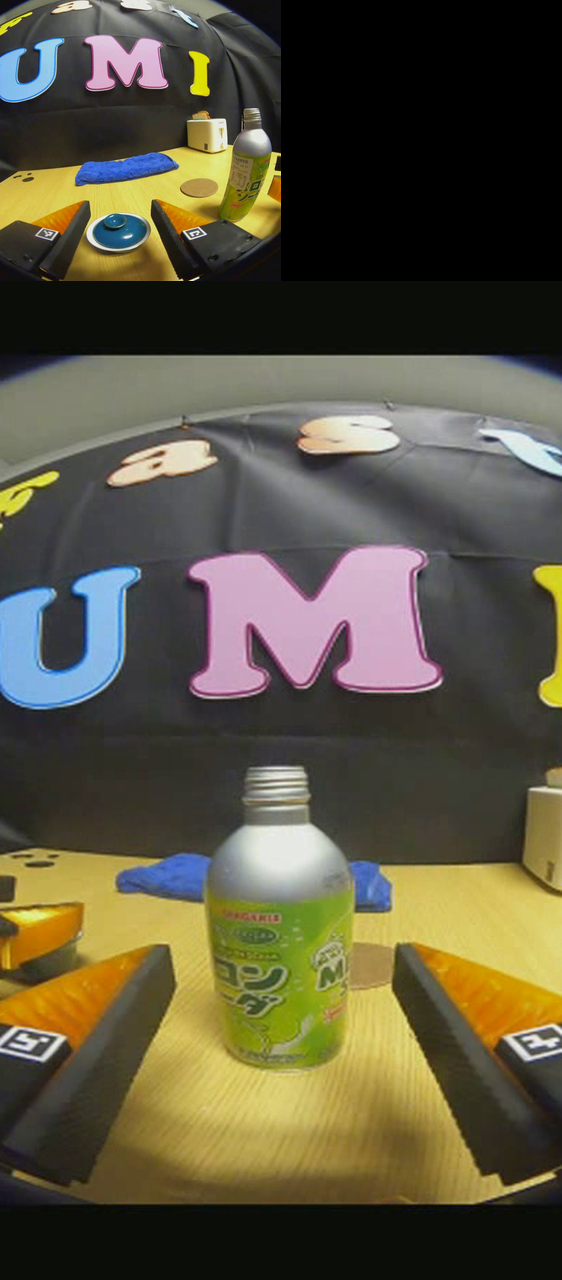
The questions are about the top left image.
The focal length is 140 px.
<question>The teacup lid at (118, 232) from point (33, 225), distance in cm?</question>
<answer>8.9 centimeters</answer>
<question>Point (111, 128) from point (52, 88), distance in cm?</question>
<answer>31.3 centimeters</answer>
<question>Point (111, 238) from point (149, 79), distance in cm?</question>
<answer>59.7 centimeters</answer>
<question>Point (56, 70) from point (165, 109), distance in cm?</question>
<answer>51.7 centimeters</answer>
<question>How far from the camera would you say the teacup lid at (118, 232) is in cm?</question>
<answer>10.9 centimeters</answer>
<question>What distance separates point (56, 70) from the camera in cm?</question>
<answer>36.8 centimeters</answer>
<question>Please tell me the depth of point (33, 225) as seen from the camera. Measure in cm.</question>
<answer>5.2 centimeters</answer>
